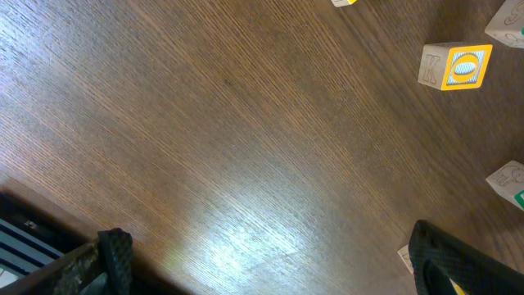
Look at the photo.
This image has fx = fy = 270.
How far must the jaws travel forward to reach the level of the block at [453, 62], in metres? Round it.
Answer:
0.12 metres
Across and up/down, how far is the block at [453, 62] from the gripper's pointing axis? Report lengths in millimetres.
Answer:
136 millimetres to the right / 44 millimetres up
